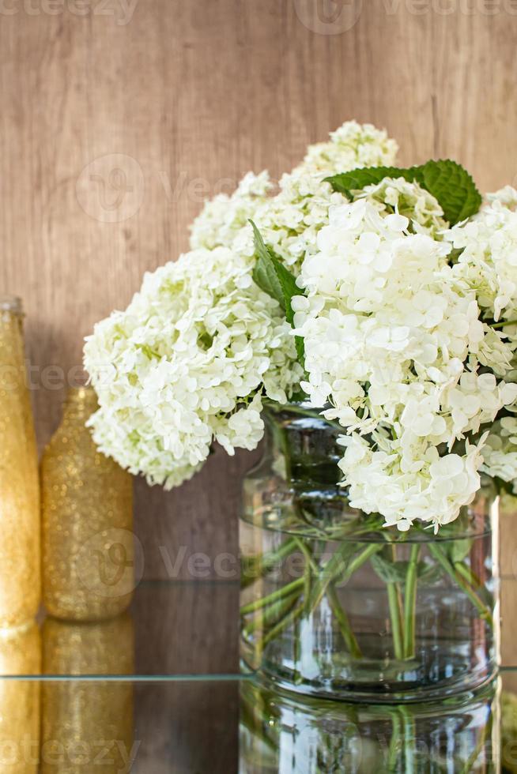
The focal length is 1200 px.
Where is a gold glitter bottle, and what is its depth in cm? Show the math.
Location: (85, 521)
Endpoints: (76, 388), (92, 619)
Size in the image = sqrt((92 - 76)^2 + (619 - 388)^2) = 232 px
Physical size ≈ 20.5 cm
Distance = focal length * physical size / size in the image = 1200 * 20.5 / 232 = 106.0 cm
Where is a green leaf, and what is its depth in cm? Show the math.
Location: (428, 178)
Endpoints: (326, 178), (480, 195)
Size in the image = sqrt((480 - 326)^2 + (195 - 178)^2) = 155 px
Physical size ≈ 11.3 cm
Distance = focal length * physical size / size in the image = 1200 * 11.3 / 155 = 87.5 cm
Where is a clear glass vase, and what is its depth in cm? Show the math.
Location: (359, 582)
Endpoints: (245, 482), (480, 684)
Size in the image = sqrt((480 - 245)^2 + (684 - 482)^2) = 310 px
Physical size ≈ 23.1 cm
Distance = focal length * physical size / size in the image = 1200 * 23.1 / 310 = 89.4 cm
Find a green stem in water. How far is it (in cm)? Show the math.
Location: (410, 603)
Endpoints: (408, 658), (413, 543)
Size in the image = sqrt((413 - 408)^2 + (658 - 543)^2) = 115 px
Physical size ≈ 8.4 cm
Distance = focal length * physical size / size in the image = 1200 * 8.4 / 115 = 87.7 cm
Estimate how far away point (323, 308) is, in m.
0.770
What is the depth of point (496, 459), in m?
0.805
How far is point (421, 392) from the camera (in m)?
0.732
